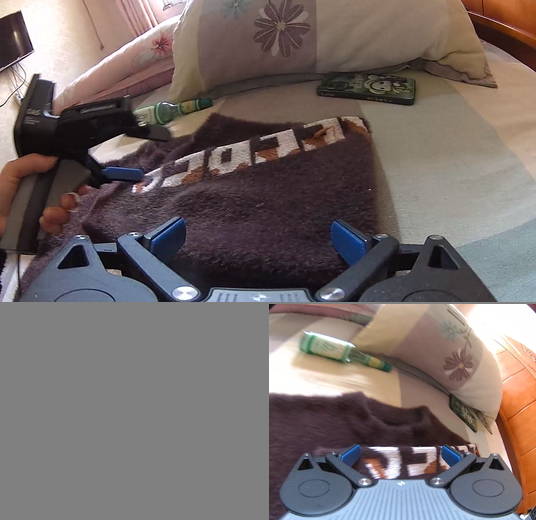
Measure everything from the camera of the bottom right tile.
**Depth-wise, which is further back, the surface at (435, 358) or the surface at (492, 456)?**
surface at (435, 358)

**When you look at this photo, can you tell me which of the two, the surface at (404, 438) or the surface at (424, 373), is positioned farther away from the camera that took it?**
surface at (424, 373)

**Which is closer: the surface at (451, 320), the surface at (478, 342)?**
surface at (451, 320)

